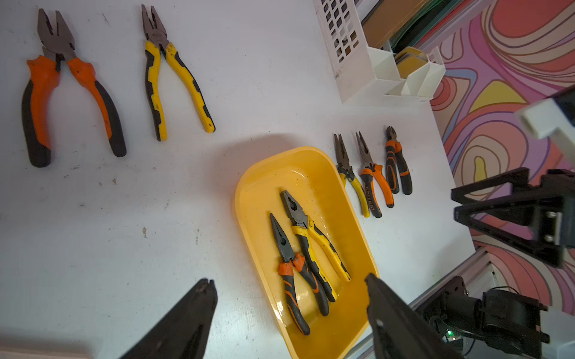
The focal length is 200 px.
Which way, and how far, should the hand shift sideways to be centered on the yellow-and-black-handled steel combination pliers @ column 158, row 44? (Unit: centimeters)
17.1 left
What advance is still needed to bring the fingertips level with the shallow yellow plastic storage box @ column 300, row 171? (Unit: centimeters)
24.4
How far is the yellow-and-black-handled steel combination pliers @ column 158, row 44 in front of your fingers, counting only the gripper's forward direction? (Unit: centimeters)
25.0
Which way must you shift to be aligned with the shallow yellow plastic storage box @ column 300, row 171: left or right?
right
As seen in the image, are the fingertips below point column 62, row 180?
yes
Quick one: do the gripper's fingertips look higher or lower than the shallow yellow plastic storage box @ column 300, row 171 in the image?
lower
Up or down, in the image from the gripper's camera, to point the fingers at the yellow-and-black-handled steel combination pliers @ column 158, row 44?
up
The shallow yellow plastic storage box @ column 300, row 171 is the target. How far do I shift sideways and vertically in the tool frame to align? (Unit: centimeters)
2.2 right, 5.8 down
